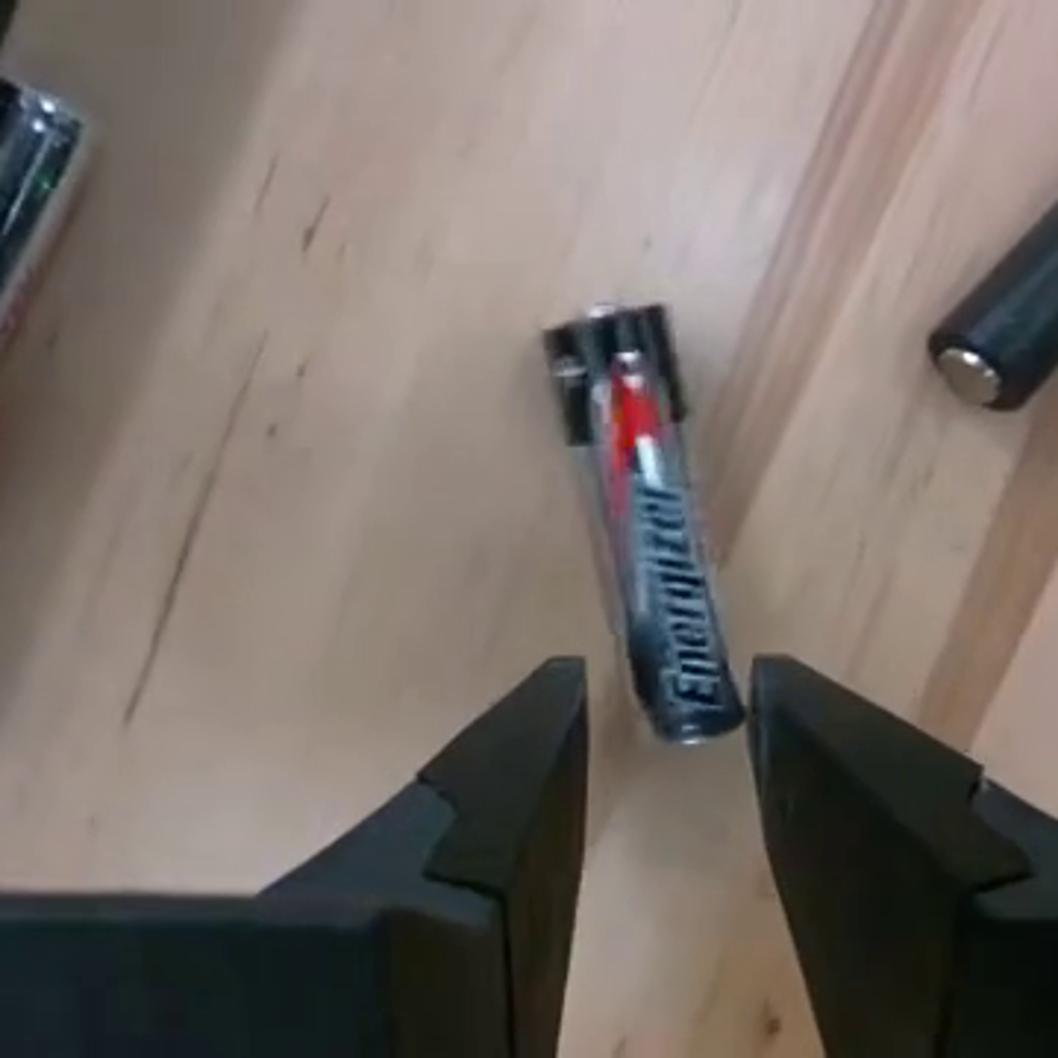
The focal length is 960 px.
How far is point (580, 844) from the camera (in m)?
0.090
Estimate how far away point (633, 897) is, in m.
0.118
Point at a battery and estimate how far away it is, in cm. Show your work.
Position in the image: (609, 351)
Endpoints: (601, 306), (691, 740)
Span in the image = √((691 - 601)² + (740 - 306)²) = 443 px
Physical span ≈ 4.6 cm
Distance = focal length × physical span / span in the image = 960 × 4.6 / 443 = 10.0 cm
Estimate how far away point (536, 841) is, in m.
0.065
